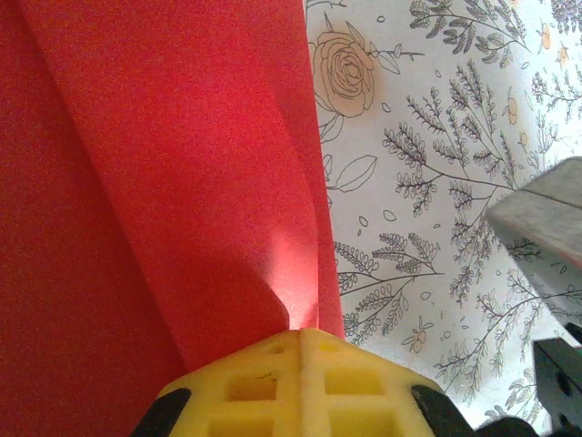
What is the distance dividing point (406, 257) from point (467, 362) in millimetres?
66

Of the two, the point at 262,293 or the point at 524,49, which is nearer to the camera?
the point at 262,293

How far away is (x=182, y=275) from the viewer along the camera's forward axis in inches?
3.13

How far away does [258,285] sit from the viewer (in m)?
0.089

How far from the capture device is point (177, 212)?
7.9 cm

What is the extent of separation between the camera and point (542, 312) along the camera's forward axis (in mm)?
204

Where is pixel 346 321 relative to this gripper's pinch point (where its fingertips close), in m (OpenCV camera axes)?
(0.014, -0.003, 0.016)

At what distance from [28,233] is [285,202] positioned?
0.184 ft

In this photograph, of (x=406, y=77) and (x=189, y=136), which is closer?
(x=189, y=136)

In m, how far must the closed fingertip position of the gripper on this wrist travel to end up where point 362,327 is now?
0.028

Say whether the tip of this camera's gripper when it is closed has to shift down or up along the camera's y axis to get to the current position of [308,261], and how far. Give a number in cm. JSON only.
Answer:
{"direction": "up", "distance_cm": 2.3}

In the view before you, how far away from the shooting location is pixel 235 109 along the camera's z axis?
0.086 m

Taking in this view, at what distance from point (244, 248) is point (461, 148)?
11.1 cm

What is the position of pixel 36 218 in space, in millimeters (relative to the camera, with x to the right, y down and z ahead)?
(-45, 0, 61)

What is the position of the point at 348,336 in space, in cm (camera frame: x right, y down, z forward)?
(1.7, 3.6, 11.0)

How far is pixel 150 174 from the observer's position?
0.075 meters

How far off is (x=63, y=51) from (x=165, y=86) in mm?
19

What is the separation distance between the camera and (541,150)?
20.4 centimetres

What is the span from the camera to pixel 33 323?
0.061 metres

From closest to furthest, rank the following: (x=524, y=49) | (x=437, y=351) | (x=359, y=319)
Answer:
(x=359, y=319) → (x=437, y=351) → (x=524, y=49)

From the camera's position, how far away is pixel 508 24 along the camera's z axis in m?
0.179

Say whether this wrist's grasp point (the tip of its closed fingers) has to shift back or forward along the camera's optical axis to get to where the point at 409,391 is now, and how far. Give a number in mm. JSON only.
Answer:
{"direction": "back", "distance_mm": 32}

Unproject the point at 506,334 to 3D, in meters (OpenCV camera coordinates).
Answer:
(0.107, 0.058, 0.176)

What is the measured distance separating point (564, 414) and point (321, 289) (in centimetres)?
8.3

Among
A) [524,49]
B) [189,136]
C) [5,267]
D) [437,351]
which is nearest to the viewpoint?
[5,267]

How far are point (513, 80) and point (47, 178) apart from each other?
0.682 ft
